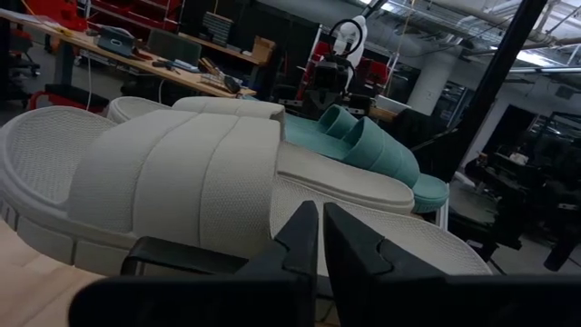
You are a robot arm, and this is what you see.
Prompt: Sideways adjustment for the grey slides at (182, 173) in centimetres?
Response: left: 5.1 cm

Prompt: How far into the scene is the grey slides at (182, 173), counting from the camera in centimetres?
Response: 10.9 cm

